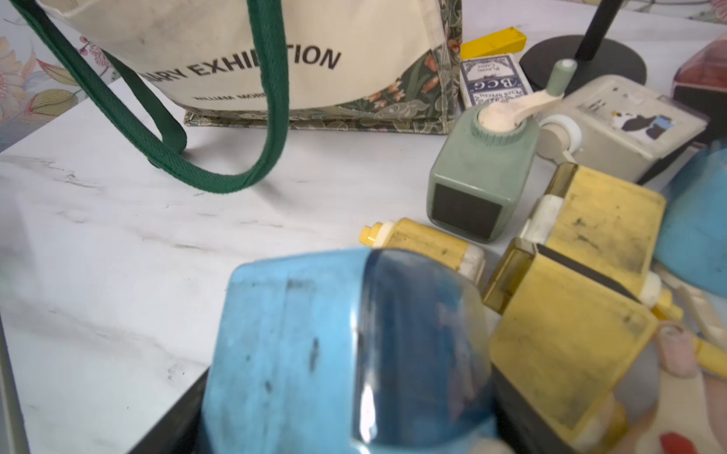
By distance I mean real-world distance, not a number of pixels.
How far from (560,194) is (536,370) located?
11.0 cm

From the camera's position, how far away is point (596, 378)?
14.4 cm

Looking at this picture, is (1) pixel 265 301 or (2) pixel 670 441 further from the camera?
(2) pixel 670 441

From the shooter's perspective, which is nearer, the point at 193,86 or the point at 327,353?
the point at 327,353

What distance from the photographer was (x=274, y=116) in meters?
0.163

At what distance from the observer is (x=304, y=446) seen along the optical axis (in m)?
0.059

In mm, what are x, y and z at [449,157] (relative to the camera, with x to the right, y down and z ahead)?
(58, -45, 208)

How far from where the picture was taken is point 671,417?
12.8 cm

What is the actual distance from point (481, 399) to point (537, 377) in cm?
10.1

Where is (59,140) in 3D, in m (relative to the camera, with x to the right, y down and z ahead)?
(-0.459, -0.122, 0.399)

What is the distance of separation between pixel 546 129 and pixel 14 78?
75.8 cm

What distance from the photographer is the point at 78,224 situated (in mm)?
308

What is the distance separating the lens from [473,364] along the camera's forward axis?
7.6 centimetres

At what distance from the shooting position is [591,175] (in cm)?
21.0

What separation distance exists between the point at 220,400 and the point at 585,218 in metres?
0.217

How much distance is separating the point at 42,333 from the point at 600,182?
0.463 metres

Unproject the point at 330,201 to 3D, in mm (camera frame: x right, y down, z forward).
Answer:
(-34, -24, 283)

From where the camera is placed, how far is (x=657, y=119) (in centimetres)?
22.6

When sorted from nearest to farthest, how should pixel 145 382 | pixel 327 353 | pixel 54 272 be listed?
pixel 327 353, pixel 145 382, pixel 54 272

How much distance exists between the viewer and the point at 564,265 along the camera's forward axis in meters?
0.149

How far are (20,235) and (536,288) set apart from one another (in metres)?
0.509

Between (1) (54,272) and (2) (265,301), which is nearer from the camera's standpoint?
(2) (265,301)

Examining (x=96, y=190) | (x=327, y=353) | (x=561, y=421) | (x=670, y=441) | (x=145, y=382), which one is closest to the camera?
(x=327, y=353)
